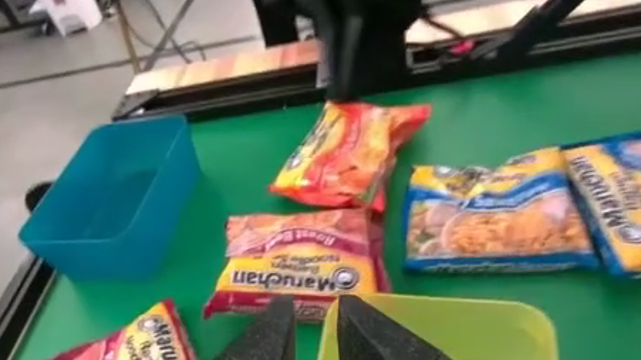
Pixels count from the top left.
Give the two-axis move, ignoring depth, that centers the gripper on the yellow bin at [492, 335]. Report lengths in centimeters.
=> right 12.5, down 10.1
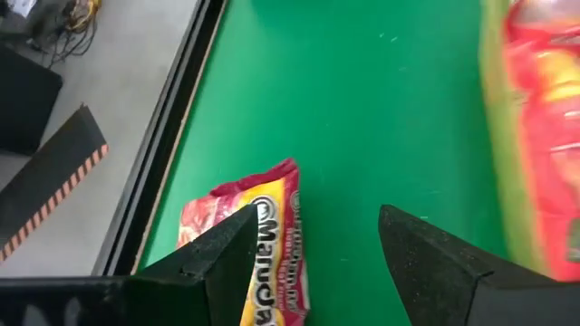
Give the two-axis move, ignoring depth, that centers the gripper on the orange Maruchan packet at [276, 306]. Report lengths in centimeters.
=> left 2.0, down 9.0
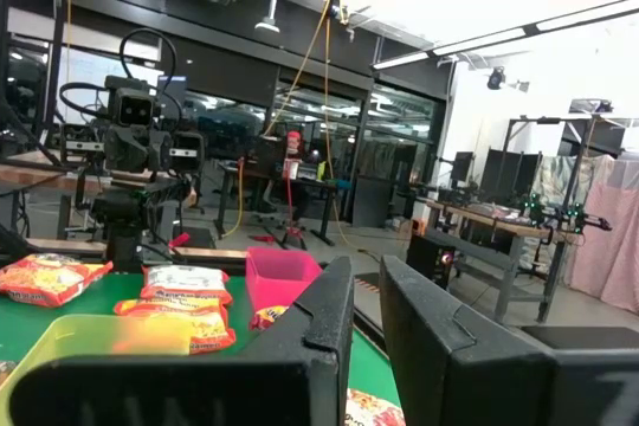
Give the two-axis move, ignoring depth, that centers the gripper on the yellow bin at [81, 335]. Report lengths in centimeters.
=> left 24.9, down 17.7
